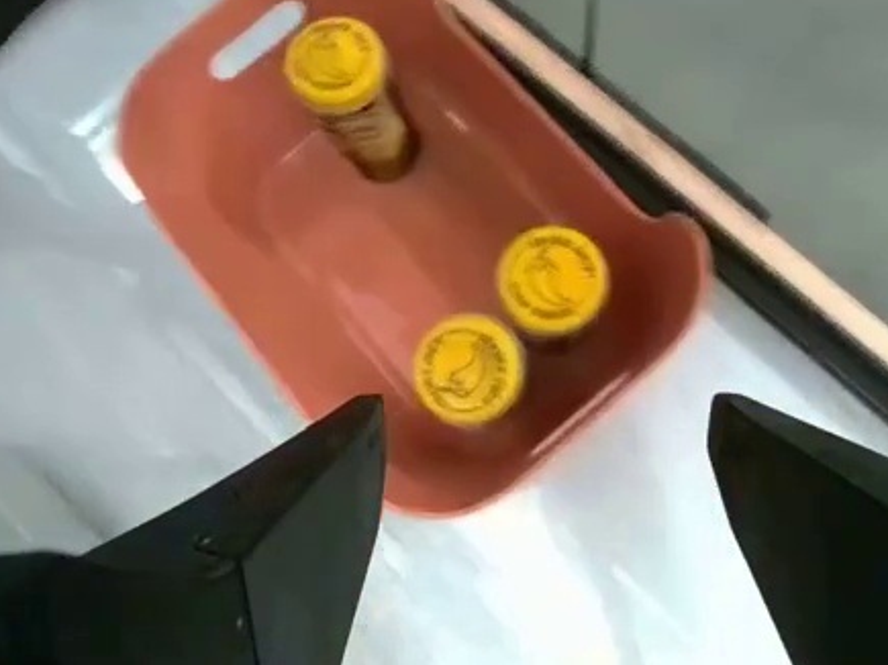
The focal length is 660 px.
For the yellow-capped spice jar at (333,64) versus the orange bin at (339,258) in the camera frame, the vertical direction is up.
Compared with the jaws, the yellow-capped spice jar is further to the left in the image.
Horizontally, the orange bin at (339,258) falls on this side of the gripper in the photo: left
